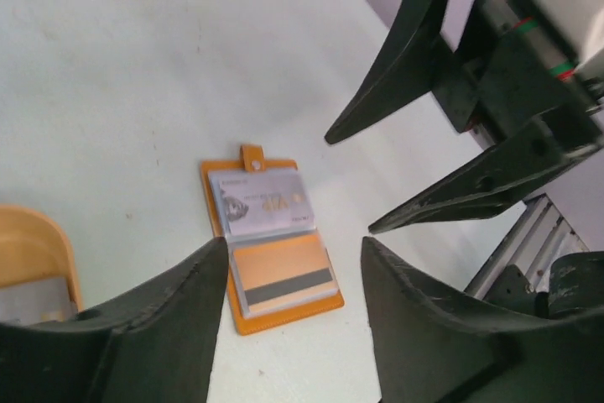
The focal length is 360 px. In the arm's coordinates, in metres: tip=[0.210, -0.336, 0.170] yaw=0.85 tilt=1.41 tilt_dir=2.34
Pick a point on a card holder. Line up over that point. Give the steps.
Card holder: pixel (282, 285)
Where the gripper would land: (196, 319)
Offset right in the image ≈ 0.067 m
Offset up in the image ≈ 0.032 m
Image right, in the arm's axes = (cos(yaw), sin(yaw)) = (cos(0.85), sin(0.85)) = (0.660, 0.751)
Image up, in the arm's axes = (-sin(yaw), cos(yaw)) = (-0.751, 0.660)
Move = offset right × image right + offset up × image up = 0.067 × (0.660, 0.751) + 0.032 × (-0.751, 0.660) = (0.020, 0.071) m
Target = tip + move = (0.210, -0.336) + (0.020, 0.071) = (0.230, -0.265) m
Length of the move = √(0.020² + 0.071²) = 0.074 m
Lined up already (within 0.02 m)? 0.074 ≥ 0.02, so no
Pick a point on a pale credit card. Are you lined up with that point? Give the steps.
Pale credit card: pixel (265, 206)
Where the gripper would land: (196, 319)
Offset right in the image ≈ 0.047 m
Offset up in the image ≈ 0.103 m
Image right, in the arm's axes = (cos(yaw), sin(yaw)) = (cos(0.85), sin(0.85)) = (0.660, 0.751)
Image up, in the arm's axes = (-sin(yaw), cos(yaw)) = (-0.751, 0.660)
Move = offset right × image right + offset up × image up = 0.047 × (0.660, 0.751) + 0.103 × (-0.751, 0.660) = (-0.046, 0.103) m
Target = tip + move = (0.210, -0.336) + (-0.046, 0.103) = (0.164, -0.233) m
Length of the move = √((-0.046)² + 0.103²) = 0.113 m
Lined up (within 0.02 m)? 0.113 ≥ 0.02, so no
